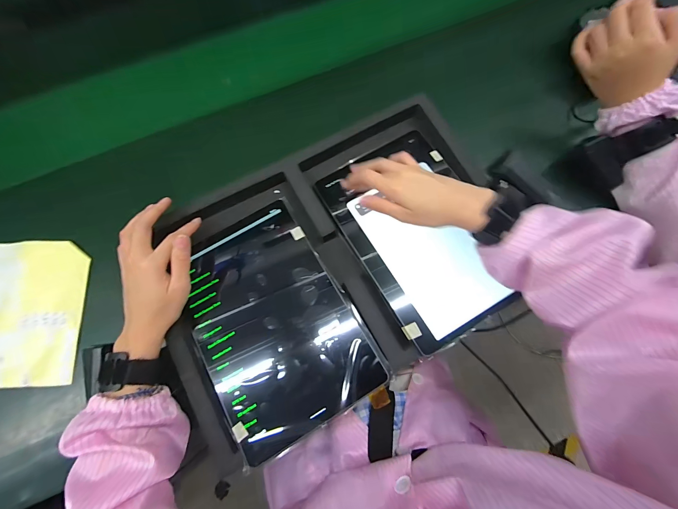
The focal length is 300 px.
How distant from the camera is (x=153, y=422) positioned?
284mm

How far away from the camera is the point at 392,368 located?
1.084ft

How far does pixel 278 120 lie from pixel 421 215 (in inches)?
13.80

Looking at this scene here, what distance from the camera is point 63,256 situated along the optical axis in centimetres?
38.1

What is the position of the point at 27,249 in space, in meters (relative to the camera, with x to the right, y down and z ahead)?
(-0.390, -0.006, 0.380)

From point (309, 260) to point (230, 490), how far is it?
1.086 meters

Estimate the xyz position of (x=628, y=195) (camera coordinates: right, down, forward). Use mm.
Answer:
(375, -77, 392)

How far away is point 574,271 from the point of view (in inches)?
10.91

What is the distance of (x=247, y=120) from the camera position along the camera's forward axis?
51.7cm

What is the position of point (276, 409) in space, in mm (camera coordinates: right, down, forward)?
(-66, 163, 319)

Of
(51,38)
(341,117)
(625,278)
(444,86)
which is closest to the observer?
(625,278)

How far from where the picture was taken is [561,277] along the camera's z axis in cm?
28.2

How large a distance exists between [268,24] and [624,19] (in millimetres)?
463

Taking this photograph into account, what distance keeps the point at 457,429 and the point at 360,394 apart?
19.5cm

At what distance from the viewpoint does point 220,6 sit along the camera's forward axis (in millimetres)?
891

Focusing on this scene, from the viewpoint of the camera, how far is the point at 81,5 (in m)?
0.686

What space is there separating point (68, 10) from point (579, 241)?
3.456 ft

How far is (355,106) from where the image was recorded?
54.5 centimetres

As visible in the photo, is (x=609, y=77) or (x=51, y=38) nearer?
(x=609, y=77)

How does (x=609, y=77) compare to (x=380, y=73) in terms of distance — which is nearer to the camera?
(x=609, y=77)

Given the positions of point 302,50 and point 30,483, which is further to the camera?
point 302,50

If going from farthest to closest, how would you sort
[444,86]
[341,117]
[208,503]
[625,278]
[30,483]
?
[208,503], [341,117], [444,86], [30,483], [625,278]

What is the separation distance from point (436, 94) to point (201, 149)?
38.9cm
